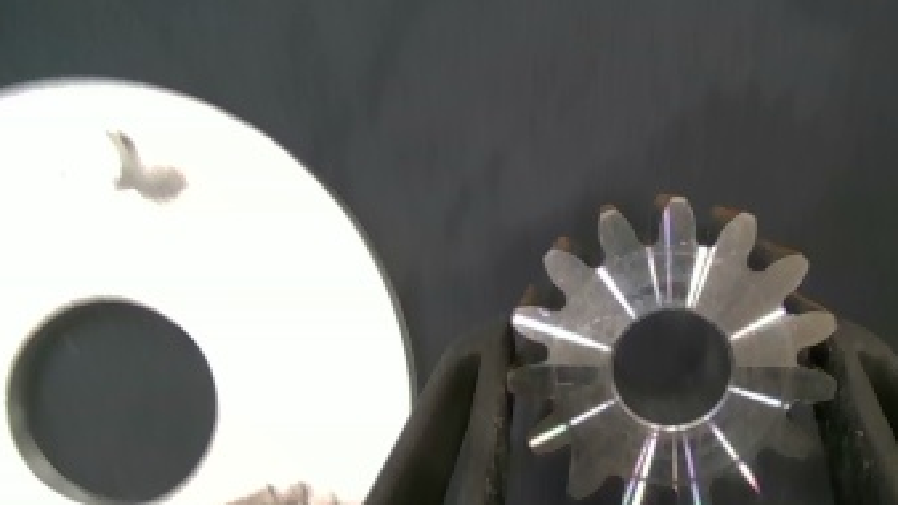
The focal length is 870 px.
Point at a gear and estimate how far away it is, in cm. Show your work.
Position in the image: (670, 291)
Opposite edges: (672, 200), (672, 487)
Size in the image = 487 − 200 = 287 px
Actual size ≈ 3.7 cm
Distance from the camera = focal length × actual size ÷ size in the image = 870 × 3.7 ÷ 287 = 11.2 cm
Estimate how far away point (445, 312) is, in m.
0.20
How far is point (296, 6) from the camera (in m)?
0.19
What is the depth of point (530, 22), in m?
0.19
